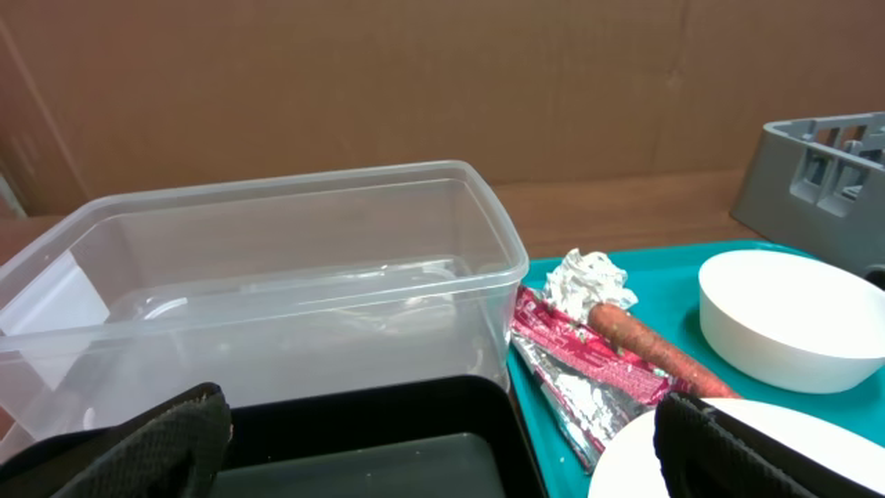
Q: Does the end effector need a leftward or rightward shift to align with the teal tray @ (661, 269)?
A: right
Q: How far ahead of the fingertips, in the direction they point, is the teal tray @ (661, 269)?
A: approximately 30.5cm
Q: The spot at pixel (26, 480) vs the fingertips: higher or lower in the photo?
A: lower
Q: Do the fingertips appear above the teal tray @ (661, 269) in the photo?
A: no
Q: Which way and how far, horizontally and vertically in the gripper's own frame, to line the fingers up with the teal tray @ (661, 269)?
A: 20.8cm to the right, 13.2cm down
